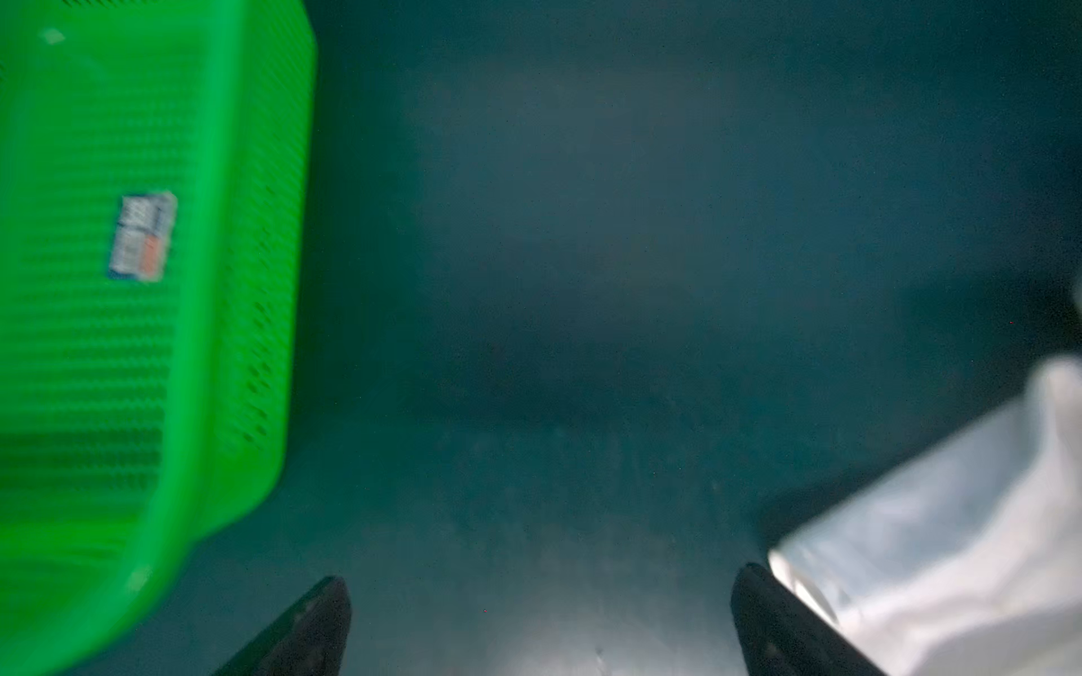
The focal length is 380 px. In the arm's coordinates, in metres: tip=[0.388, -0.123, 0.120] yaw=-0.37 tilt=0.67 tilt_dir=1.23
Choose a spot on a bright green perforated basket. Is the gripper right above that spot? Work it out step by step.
Bright green perforated basket: at (155, 97)
Spot straight below the gripper: (535, 501)
Error right in the image: about -0.252 m
Error up in the image: about 0.240 m
Image right, in the arm's axes = (cos(yaw), sin(yaw)) = (cos(-0.37), sin(-0.37)) = (0.932, -0.362)
Image up, in the arm's axes = (-sin(yaw), cos(yaw)) = (0.362, 0.932)
Move = error right * image right + error up * image up = -0.252 * (0.932, -0.362) + 0.240 * (0.362, 0.932) = (-0.148, 0.315) m
Goal = tip + move = (0.388, -0.123) + (-0.148, 0.315) = (0.240, 0.192) m
Length of the move = sqrt((-0.148)^2 + 0.315^2) = 0.348 m
Lined up (within 0.02 m)? 0.348 >= 0.02, so no
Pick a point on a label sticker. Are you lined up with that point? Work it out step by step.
Label sticker: at (148, 212)
Spot straight below the gripper: (535, 501)
Error right in the image: about -0.242 m
Error up in the image: about 0.162 m
Image right, in the arm's axes = (cos(yaw), sin(yaw)) = (cos(-0.37), sin(-0.37)) = (0.932, -0.362)
Image up, in the arm's axes = (-sin(yaw), cos(yaw)) = (0.362, 0.932)
Move = error right * image right + error up * image up = -0.242 * (0.932, -0.362) + 0.162 * (0.362, 0.932) = (-0.167, 0.239) m
Goal = tip + move = (0.388, -0.123) + (-0.167, 0.239) = (0.221, 0.116) m
Length of the move = sqrt((-0.167)^2 + 0.239^2) = 0.292 m
Lined up (within 0.02 m)? 0.292 >= 0.02, so no
